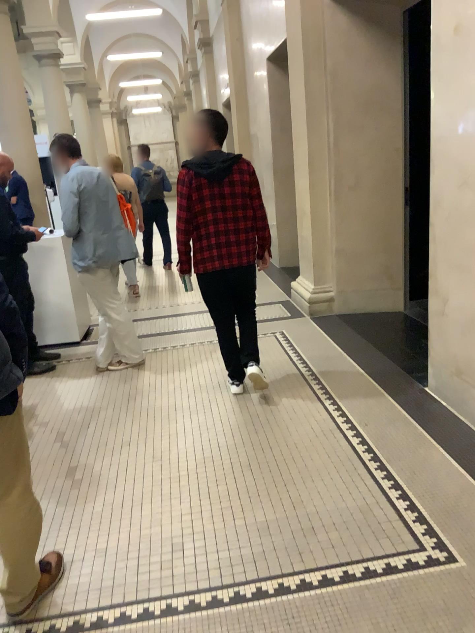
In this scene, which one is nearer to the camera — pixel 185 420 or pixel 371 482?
pixel 371 482

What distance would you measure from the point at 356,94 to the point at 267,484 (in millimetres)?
3435

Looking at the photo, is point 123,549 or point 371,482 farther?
point 371,482

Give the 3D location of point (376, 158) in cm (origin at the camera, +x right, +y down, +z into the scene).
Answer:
(120, -136, 459)

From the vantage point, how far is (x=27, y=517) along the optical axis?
1734 millimetres

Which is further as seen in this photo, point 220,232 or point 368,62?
point 368,62

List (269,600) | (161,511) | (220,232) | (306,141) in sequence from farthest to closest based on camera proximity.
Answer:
(306,141) → (220,232) → (161,511) → (269,600)

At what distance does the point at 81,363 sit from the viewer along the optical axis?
437 cm

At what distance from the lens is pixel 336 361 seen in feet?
12.8

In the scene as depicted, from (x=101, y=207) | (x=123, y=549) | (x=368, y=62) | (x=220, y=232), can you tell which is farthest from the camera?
(x=368, y=62)

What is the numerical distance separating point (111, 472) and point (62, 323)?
2.36 metres

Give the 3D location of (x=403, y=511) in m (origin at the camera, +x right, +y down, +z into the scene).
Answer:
(0.69, 0.82, 2.20)

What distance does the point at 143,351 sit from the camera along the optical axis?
4.46 metres

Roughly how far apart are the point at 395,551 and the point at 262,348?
2.47 m

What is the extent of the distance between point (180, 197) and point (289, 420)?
1.46 metres

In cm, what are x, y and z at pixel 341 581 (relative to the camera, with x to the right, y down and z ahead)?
(37, 95, 189)

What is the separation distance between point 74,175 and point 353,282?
2633 mm

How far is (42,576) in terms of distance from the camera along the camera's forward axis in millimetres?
1987

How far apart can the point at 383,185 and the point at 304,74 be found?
3.89 feet

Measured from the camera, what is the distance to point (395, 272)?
16.1 ft

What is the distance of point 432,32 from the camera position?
260cm

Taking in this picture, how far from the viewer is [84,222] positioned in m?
3.71

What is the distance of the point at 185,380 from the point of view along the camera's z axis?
3.83m
